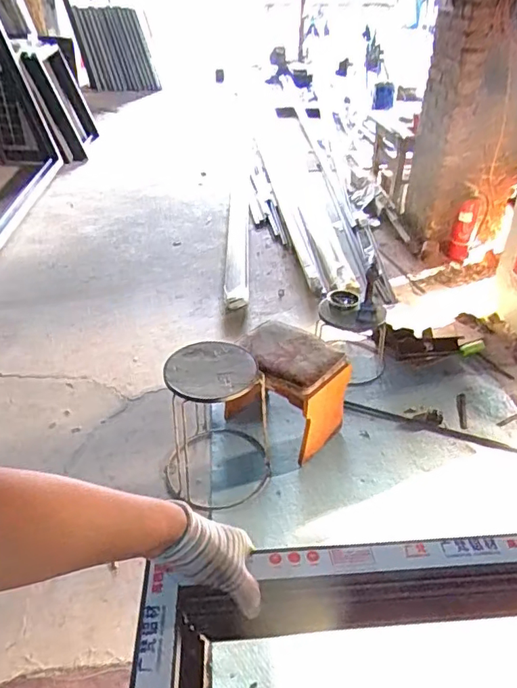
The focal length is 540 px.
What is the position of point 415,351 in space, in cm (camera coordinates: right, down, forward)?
(65.6, 3.0, 224.2)

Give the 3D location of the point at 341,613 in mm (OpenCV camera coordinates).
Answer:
(87, 283, 562)

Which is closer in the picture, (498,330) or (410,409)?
(410,409)

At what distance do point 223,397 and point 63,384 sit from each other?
37.89 inches

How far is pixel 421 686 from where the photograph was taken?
1.270m

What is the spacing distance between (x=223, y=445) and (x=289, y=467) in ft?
0.835

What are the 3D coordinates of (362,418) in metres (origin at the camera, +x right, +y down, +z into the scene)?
(0.391, 0.279, 2.016)

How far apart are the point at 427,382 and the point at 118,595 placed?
137.5 centimetres

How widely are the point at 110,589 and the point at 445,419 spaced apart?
4.245 feet

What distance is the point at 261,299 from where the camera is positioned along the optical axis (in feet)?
9.271

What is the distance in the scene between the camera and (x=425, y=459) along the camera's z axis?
1.849 metres

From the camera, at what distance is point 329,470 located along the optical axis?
6.027ft

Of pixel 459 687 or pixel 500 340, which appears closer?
pixel 459 687

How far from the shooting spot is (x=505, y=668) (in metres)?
1.247

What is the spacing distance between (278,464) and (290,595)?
4.293 feet

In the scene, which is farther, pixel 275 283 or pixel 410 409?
pixel 275 283

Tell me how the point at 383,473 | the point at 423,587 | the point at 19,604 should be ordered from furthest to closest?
the point at 383,473 > the point at 19,604 > the point at 423,587

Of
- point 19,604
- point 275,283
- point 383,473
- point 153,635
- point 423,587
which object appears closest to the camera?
point 153,635

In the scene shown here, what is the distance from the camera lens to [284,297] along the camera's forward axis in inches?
109.85

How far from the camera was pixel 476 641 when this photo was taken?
1.284 meters

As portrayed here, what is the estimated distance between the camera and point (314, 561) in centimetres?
56.4

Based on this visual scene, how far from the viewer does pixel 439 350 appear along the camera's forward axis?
226.6 cm

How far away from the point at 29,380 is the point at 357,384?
53.24 inches
